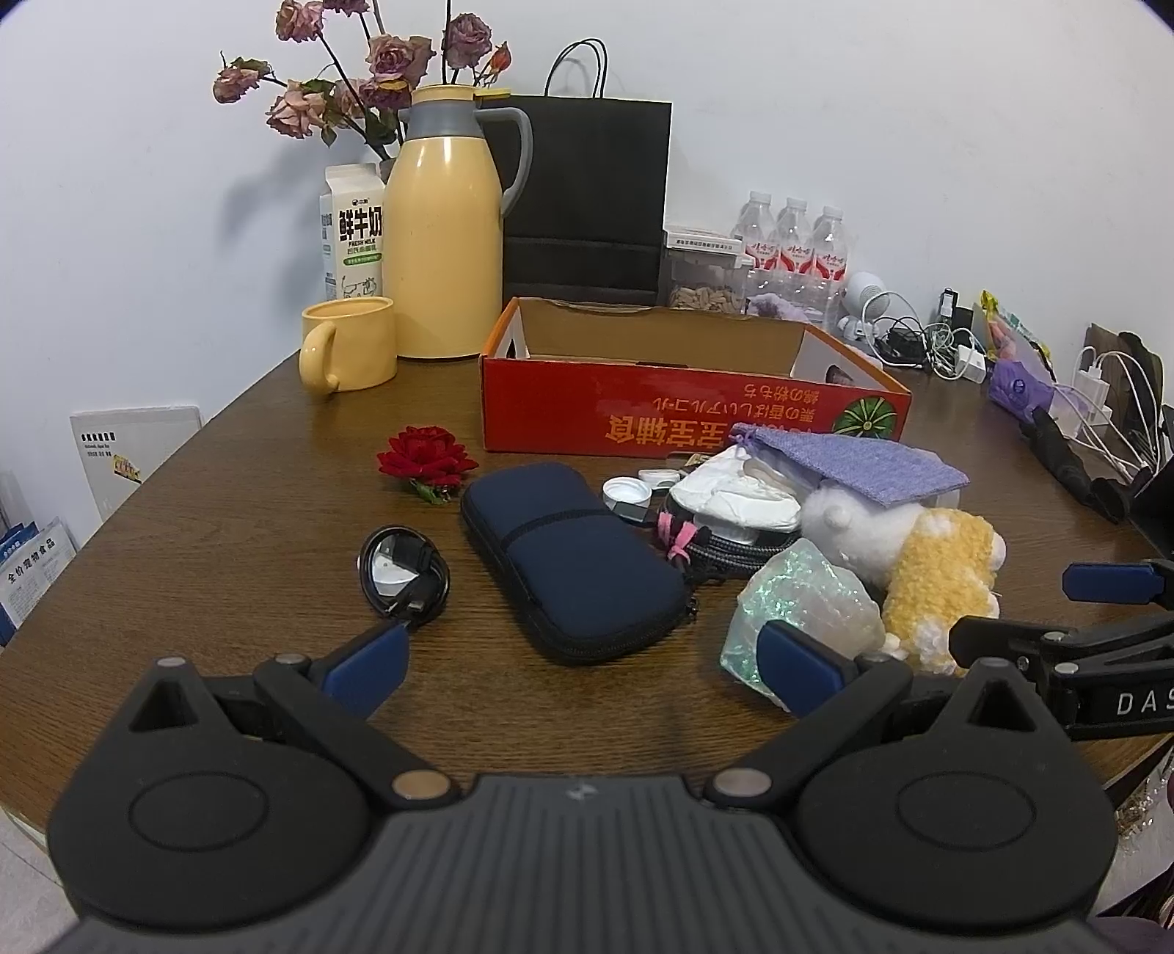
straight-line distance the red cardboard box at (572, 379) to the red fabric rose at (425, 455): 111 millimetres.
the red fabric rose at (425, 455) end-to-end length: 58 millimetres.
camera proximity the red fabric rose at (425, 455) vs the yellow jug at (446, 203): The red fabric rose.
